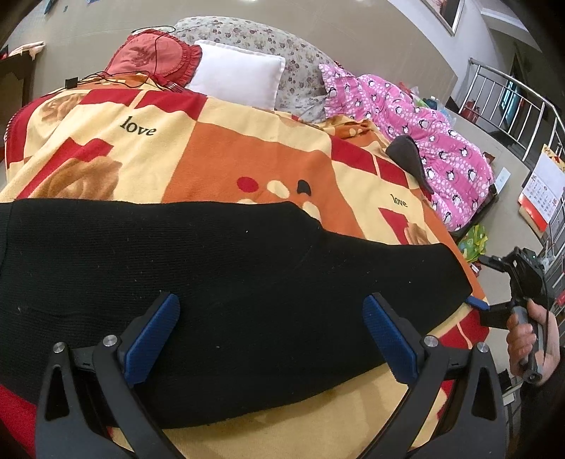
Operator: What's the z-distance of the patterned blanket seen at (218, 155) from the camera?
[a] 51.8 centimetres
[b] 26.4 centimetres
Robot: b
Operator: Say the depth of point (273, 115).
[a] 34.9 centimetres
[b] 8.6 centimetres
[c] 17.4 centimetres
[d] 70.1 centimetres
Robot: a
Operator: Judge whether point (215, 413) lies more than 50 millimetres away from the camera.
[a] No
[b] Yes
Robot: b
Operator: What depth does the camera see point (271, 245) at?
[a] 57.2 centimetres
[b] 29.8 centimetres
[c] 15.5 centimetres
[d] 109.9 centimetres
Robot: c
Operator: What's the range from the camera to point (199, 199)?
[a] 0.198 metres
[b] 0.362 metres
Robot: a
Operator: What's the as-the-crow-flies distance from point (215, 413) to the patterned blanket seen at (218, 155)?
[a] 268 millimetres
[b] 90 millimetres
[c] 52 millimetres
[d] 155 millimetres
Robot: a
